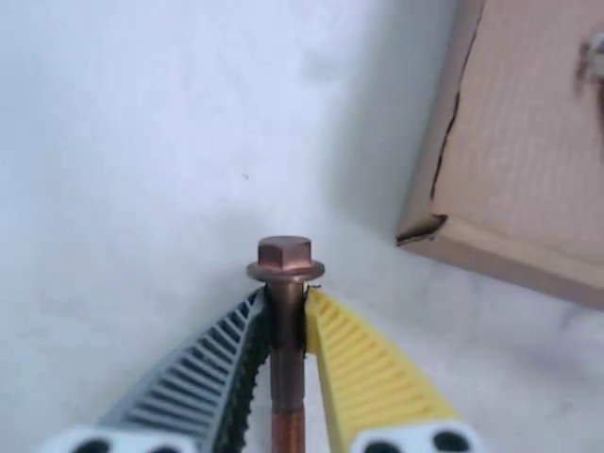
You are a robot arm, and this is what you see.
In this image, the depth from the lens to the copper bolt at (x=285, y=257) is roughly 0.120 m.
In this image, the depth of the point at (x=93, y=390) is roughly 0.147 m.
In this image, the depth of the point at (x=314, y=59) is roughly 0.183 m.
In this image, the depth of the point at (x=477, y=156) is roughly 0.168 m.
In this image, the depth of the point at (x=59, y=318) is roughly 0.153 m.
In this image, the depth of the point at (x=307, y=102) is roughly 0.176 m.
